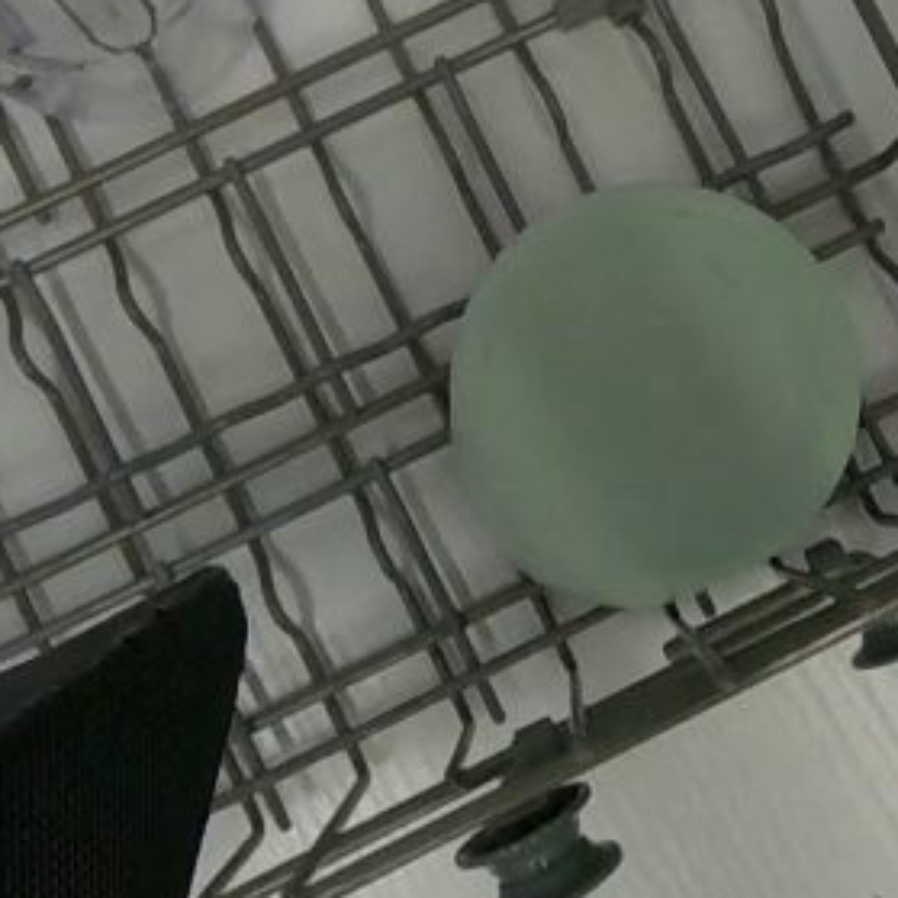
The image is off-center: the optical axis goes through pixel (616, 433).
Operator: Locate the light green cup in 3D relative to the camera. Output x, y, z in mm, where the axes are x right, y forward, z up.
Robot: (6, 183, 9)
